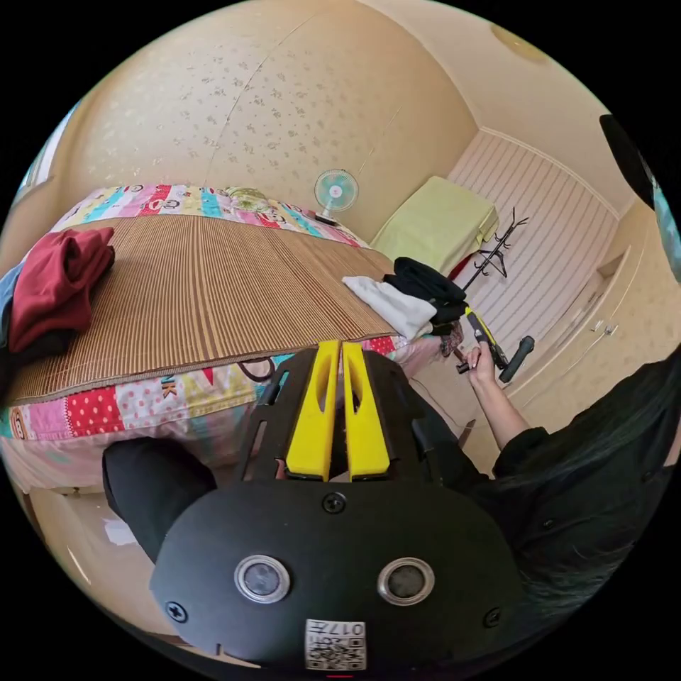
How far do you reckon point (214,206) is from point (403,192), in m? 2.17
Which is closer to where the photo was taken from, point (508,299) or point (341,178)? point (341,178)
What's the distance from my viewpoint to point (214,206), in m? 0.84
